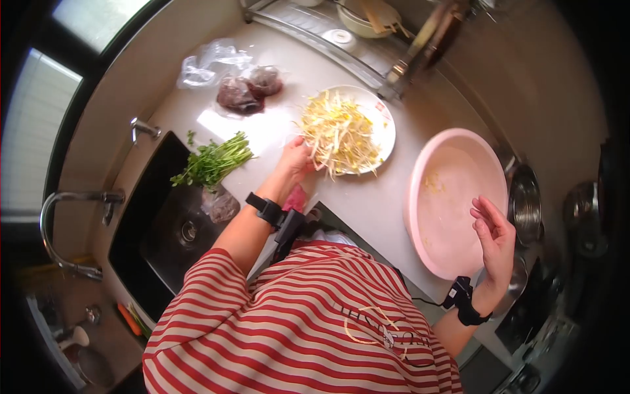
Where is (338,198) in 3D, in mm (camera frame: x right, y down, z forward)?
(73, 21, 468)

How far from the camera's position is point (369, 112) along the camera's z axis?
461 mm

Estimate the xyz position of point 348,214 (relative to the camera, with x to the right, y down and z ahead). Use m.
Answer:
(0.097, 0.059, 0.463)

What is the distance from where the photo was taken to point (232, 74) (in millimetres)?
420

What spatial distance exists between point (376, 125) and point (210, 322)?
0.491 meters

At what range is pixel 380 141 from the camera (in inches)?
17.55

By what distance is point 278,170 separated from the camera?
14.31 inches

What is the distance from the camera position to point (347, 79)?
0.510 meters

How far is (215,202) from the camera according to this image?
2.038 feet

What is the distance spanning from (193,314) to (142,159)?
603mm

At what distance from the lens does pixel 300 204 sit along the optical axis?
46.5 centimetres

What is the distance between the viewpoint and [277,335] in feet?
0.403

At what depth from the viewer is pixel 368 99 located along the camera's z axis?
0.452 meters

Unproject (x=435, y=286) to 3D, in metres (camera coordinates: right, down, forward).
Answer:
(0.370, 0.280, 0.447)

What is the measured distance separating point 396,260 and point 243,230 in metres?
0.377

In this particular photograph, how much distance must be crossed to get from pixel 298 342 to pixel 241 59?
19.18 inches
